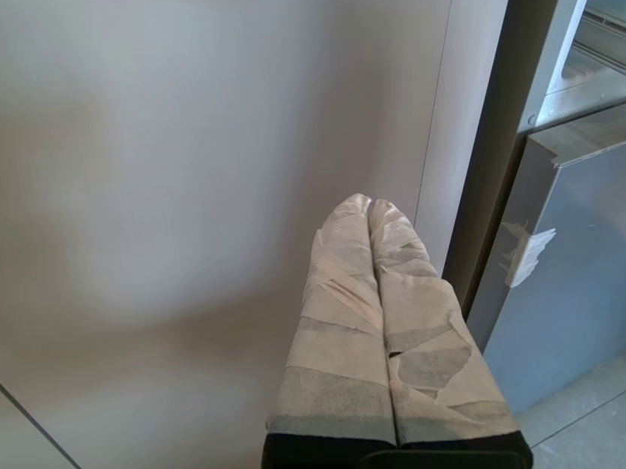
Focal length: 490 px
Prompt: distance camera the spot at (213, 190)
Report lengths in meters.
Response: approx. 0.429m

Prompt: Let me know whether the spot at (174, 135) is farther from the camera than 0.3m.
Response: yes

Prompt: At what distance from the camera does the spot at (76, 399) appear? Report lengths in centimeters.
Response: approx. 52.6cm

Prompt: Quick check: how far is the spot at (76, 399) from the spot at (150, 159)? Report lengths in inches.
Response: approx. 11.9in

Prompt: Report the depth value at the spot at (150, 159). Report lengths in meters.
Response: approx. 0.384m

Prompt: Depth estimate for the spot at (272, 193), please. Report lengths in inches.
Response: approx. 18.2in

